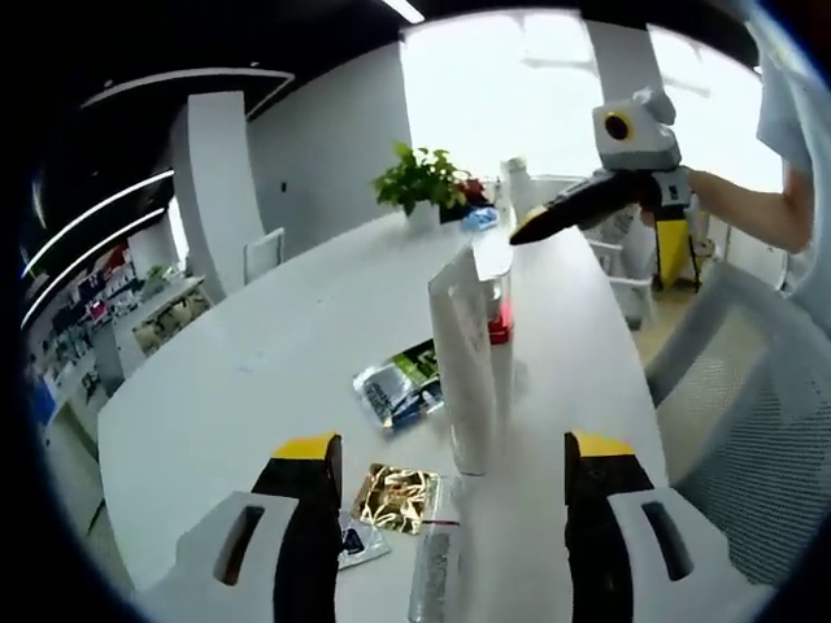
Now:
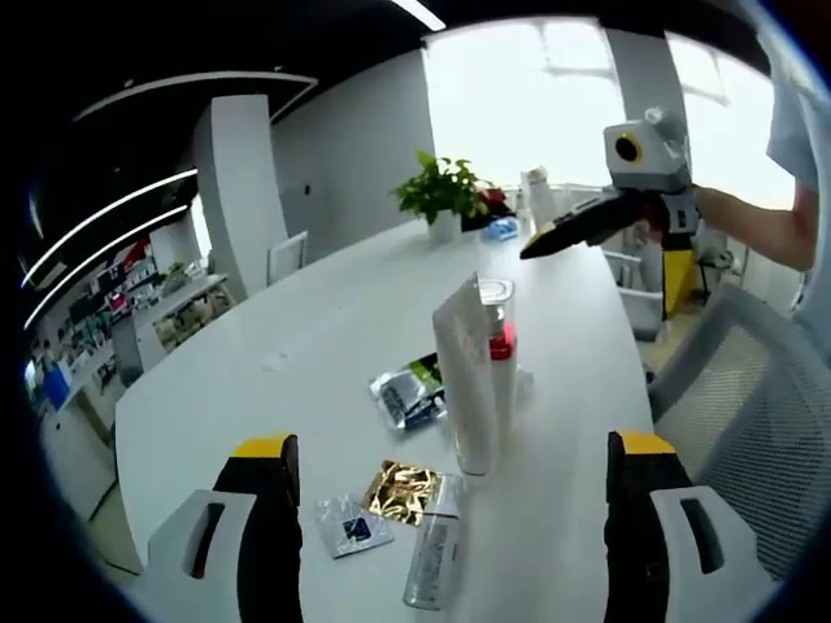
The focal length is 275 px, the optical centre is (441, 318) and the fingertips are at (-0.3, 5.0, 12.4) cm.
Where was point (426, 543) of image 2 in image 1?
[427, 554]
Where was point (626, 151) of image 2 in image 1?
[616, 129]
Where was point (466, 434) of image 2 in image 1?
[465, 428]
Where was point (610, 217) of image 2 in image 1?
[601, 200]
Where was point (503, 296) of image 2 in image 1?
[502, 270]
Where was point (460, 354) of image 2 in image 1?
[459, 337]
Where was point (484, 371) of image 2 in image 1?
[484, 357]
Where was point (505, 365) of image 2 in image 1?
[503, 351]
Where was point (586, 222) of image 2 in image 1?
[577, 205]
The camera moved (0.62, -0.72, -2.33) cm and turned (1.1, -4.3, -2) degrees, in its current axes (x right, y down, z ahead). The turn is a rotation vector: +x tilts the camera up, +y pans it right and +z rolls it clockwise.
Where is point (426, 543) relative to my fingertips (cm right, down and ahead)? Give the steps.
In image 1: (427, 554)
Lens distortion: too large to triangulate
Depth ≈ 14.9 cm
Right of the camera ≈ -1.1 cm
Down from the camera ≈ 16.2 cm
Offset = (right, down, depth) - fingertips = (-1.1, 16.2, 14.9) - (-0.3, 5.0, 12.4) = (-0.8, 11.2, 2.5) cm
Would the fingertips close on that exact spot? no
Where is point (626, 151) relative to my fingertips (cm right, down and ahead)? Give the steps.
In image 1: (616, 129)
Lens distortion: too large to triangulate
Depth ≈ 15.9 cm
Right of the camera ≈ 15.5 cm
Down from the camera ≈ -14.1 cm
Offset = (right, down, depth) - fingertips = (15.5, -14.1, 15.9) - (-0.3, 5.0, 12.4) = (15.8, -19.1, 3.5) cm
Would the fingertips close on that exact spot? no
